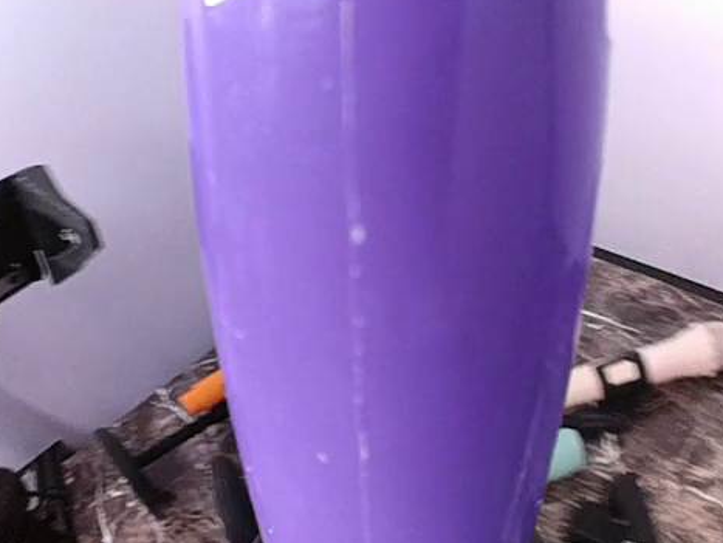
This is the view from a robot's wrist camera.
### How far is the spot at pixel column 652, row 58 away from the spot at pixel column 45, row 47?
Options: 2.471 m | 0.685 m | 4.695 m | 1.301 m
0.685 m

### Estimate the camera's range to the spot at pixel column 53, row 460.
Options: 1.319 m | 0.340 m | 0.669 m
0.669 m

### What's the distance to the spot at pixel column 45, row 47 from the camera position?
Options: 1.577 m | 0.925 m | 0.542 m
0.542 m

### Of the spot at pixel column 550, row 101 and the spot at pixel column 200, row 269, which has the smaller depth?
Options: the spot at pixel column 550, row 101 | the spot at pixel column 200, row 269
the spot at pixel column 550, row 101

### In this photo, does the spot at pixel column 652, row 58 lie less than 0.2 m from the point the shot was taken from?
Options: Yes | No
No

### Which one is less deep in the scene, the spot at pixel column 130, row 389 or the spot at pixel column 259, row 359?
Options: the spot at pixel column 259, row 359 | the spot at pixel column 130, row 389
the spot at pixel column 259, row 359

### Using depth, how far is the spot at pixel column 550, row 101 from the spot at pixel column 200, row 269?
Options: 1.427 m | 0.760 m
0.760 m

